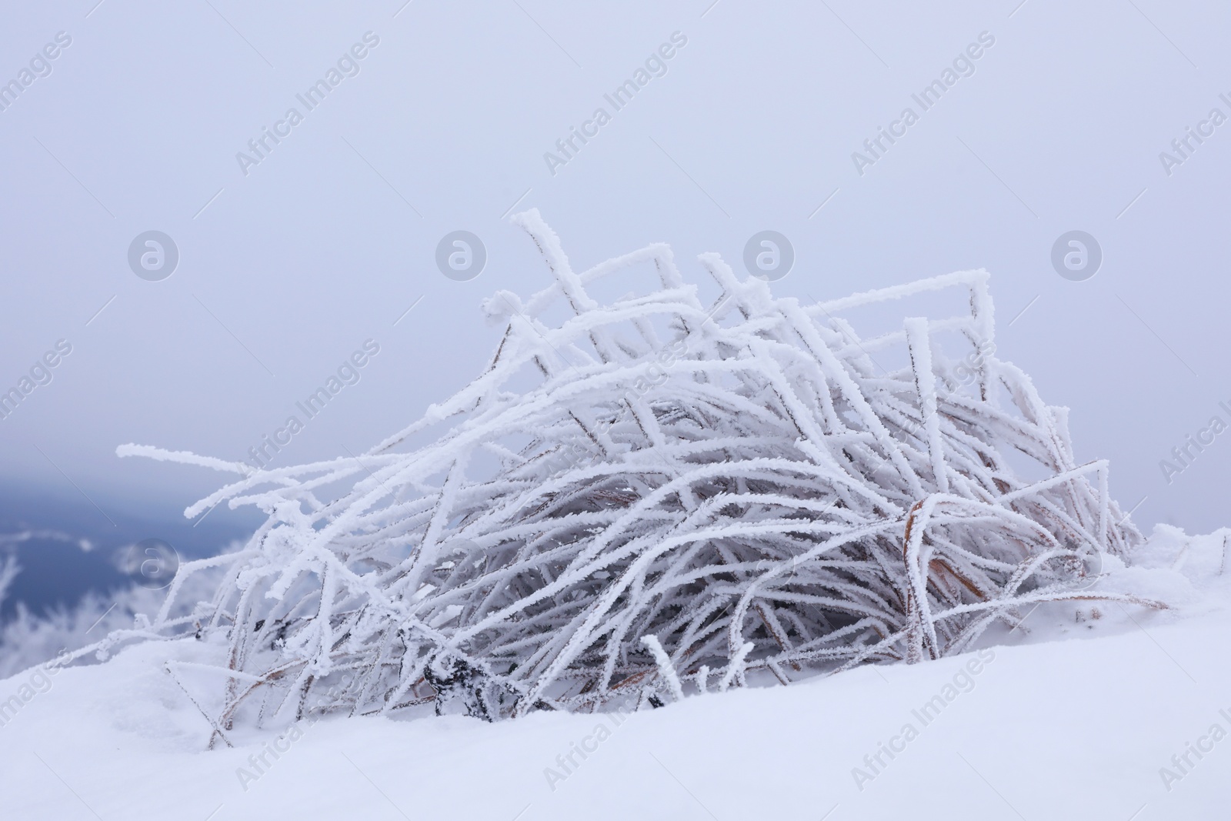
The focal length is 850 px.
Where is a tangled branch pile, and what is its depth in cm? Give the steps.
Location: (658, 506)
Opposite edges: (112, 639), (1102, 462)
Size in the image = sqrt((1102 - 112)^2 + (639 - 462)^2) = 1006 px
True size: about 78.0 cm
Distance = focal length * true size / size in the image = 850 * 78.0 / 1006 = 65.9 cm
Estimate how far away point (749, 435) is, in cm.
69.7
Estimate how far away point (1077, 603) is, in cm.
59.4
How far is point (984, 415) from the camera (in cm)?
74.3
